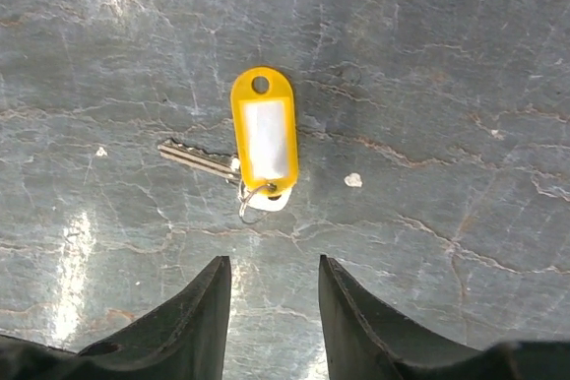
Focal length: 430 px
jaw tips to the yellow tag at pixel column 262, row 92 forward along the gripper's pointing direction:
0.047m
lateral gap from the jaws to the yellow tag at pixel column 262, row 92:
0.004m left
